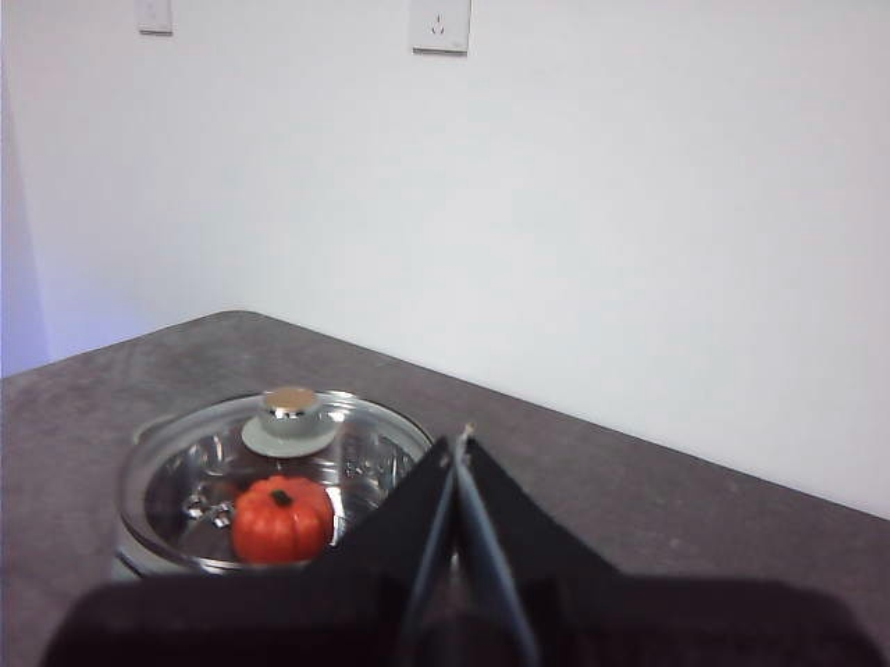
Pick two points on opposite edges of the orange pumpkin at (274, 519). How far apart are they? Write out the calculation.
Real size ~ 7.6 cm
Opposite edges: (232, 519), (333, 519)
Size in the image = 333 - 232 = 101 px
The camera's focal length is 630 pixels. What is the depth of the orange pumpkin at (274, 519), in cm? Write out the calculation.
Distance = focal length * real size / size in the image = 630 * 7.6 / 101 = 47.4 cm
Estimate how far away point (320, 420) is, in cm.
47.3
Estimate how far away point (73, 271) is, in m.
1.38
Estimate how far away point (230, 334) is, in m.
1.04
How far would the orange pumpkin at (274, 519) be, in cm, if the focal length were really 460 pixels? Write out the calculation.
Distance = focal length * real size / size in the image = 460 * 7.6 / 101 = 34.6 cm
